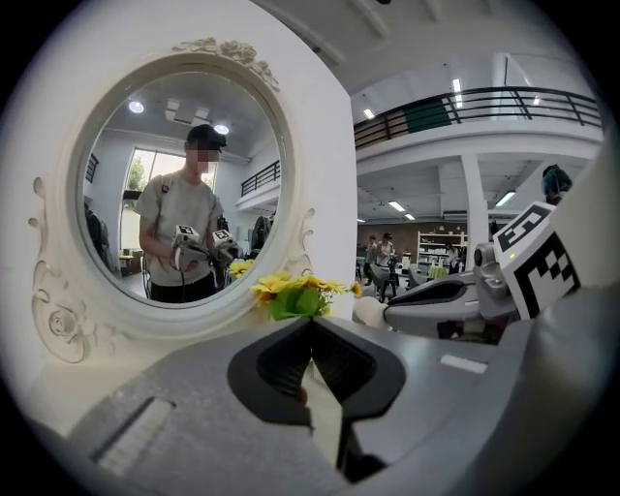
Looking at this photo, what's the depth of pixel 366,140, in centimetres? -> 250 cm
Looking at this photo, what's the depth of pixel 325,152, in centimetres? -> 46 cm
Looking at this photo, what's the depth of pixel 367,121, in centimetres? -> 244 cm
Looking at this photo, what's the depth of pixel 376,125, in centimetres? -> 230 cm
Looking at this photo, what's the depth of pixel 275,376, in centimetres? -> 6 cm
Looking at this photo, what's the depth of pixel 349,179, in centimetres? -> 62 cm
